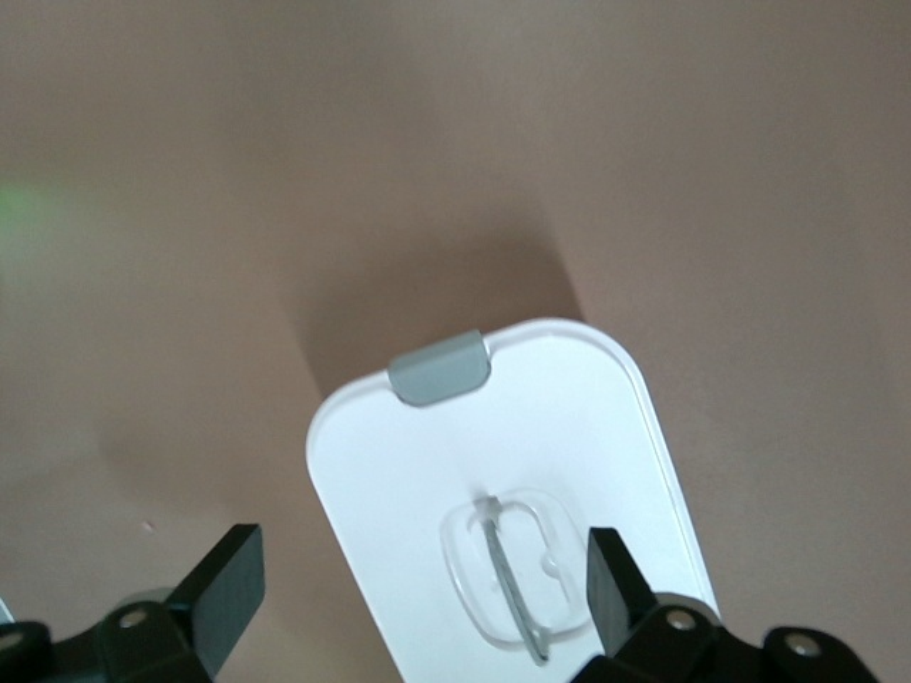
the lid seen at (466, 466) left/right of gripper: Right.
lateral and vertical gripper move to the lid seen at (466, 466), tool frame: 1.4cm right, then 3.4cm down.
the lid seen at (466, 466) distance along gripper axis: 20.1cm.
